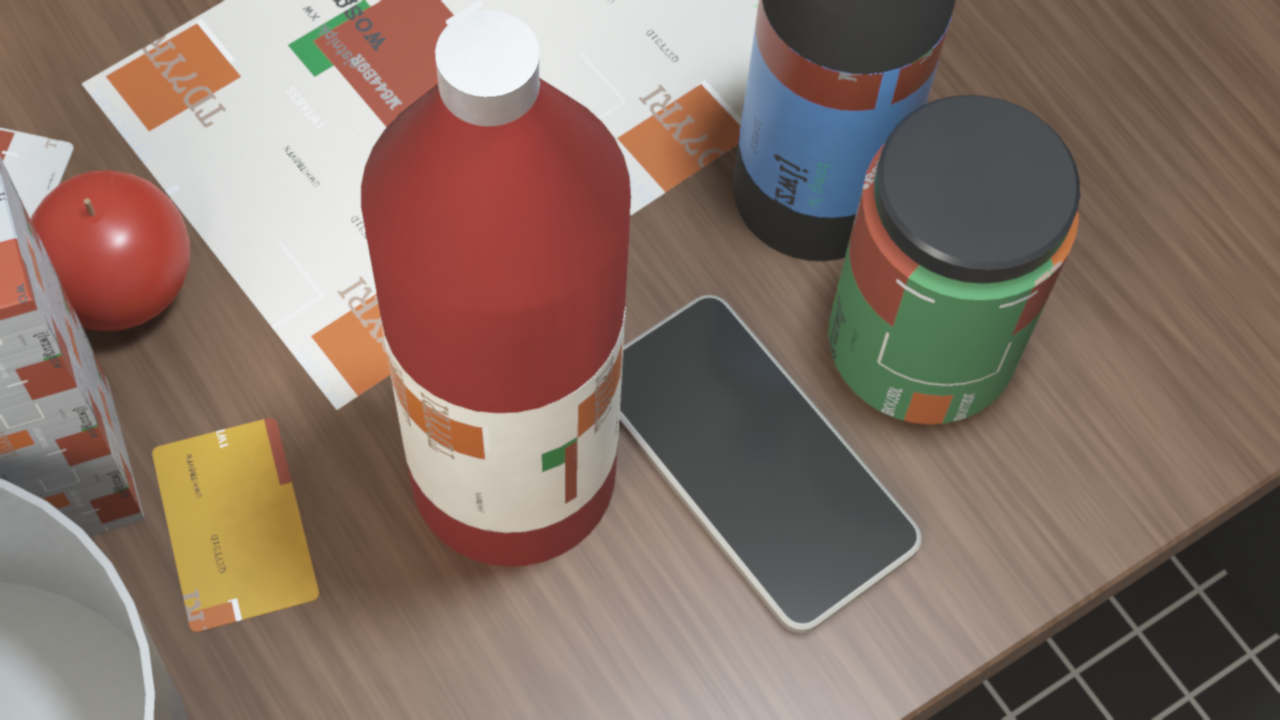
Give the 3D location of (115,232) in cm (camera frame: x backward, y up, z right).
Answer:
(-84.1, 5.3, -21.8)

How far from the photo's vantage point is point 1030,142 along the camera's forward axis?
0.780 meters

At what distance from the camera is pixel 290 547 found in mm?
847

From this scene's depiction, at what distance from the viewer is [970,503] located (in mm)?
867

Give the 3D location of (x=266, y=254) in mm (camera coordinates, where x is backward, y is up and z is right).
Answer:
(-909, 47, -168)

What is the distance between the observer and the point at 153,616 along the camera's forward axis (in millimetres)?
833

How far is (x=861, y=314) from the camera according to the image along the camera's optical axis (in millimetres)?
829

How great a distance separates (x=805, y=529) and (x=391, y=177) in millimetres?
291

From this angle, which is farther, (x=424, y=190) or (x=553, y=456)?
(x=553, y=456)

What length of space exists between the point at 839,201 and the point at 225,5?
1.039 ft

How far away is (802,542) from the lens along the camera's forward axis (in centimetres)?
84.8

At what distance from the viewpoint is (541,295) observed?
0.639 metres

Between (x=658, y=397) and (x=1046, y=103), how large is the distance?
0.802 ft

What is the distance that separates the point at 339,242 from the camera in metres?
0.912

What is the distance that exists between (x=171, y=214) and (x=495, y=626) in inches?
8.78

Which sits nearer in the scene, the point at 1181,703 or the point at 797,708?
the point at 797,708
